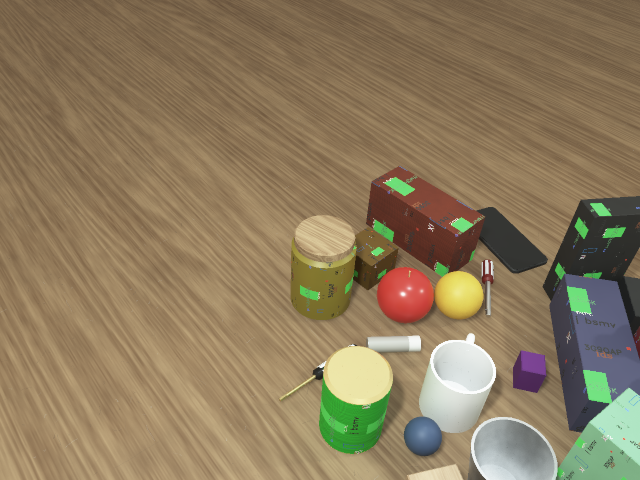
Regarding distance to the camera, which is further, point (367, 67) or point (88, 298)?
point (367, 67)

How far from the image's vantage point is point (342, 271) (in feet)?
2.437

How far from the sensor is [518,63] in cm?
145.1

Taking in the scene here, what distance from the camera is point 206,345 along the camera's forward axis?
2.502ft

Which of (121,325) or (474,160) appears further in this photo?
(474,160)

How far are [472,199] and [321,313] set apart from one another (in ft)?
1.304

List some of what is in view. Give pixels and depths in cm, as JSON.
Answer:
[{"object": "ball", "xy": [422, 436], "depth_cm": 63.6}, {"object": "box", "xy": [373, 258], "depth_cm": 82.6}]

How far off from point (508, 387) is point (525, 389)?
0.067 ft

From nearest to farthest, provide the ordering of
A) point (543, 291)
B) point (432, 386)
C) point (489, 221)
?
1. point (432, 386)
2. point (543, 291)
3. point (489, 221)

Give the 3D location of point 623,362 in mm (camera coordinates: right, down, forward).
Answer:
(361, 146, 689)

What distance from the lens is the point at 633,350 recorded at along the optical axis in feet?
2.308

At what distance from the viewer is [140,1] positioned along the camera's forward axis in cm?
164.0

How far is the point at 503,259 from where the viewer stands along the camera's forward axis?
2.956 ft

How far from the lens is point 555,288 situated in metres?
0.835

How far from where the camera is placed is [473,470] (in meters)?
0.588

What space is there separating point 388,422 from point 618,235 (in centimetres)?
39.1

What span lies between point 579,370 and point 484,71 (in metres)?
0.919

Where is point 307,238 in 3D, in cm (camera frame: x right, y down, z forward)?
(-1.6, -0.2, 73.9)
